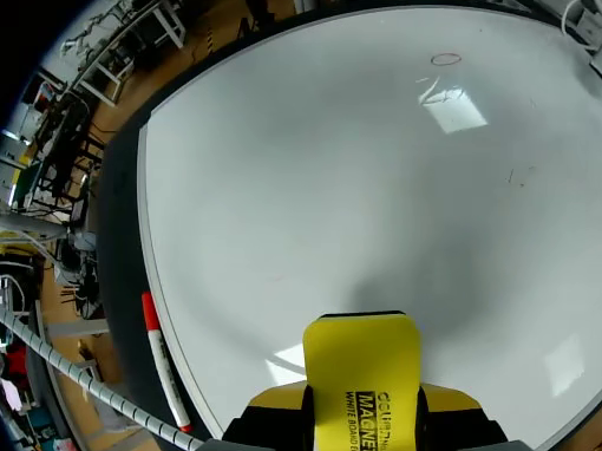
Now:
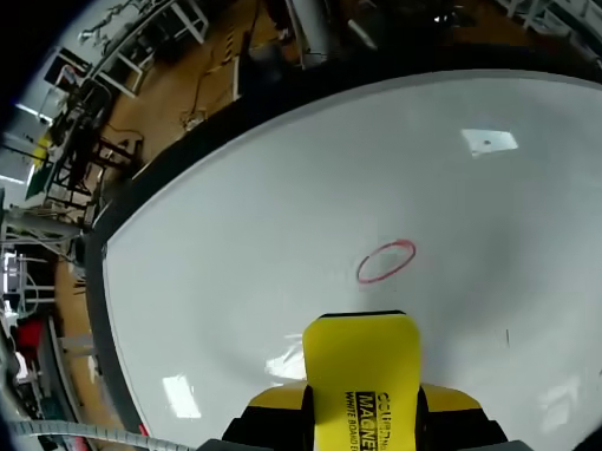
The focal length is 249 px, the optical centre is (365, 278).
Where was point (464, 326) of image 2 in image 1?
[505, 91]
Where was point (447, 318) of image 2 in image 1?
[493, 86]
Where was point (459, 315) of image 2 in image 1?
[499, 86]
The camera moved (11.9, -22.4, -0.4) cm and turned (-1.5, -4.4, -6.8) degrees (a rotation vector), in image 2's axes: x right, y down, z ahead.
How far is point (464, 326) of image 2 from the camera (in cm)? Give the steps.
In image 1: (505, 91)
Lens distortion: too large to triangulate
Estimated depth ~ 16.9 cm
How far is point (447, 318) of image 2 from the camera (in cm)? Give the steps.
In image 1: (493, 86)
Lens distortion: too large to triangulate
Estimated depth ~ 17.0 cm
